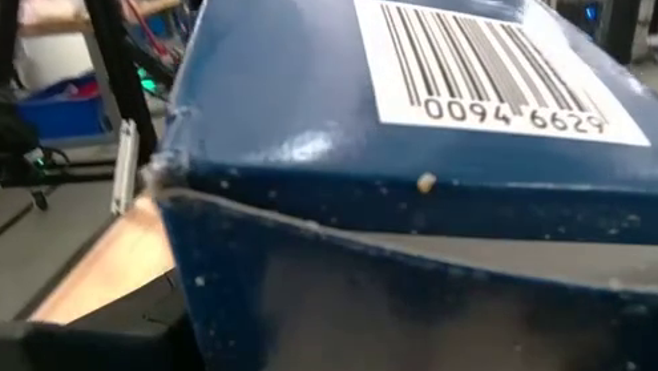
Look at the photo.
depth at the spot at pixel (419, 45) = 2.6 inches
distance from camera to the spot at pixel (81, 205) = 112.8 inches
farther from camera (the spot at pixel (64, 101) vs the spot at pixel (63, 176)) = The spot at pixel (64, 101)
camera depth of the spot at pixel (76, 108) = 104.0 inches
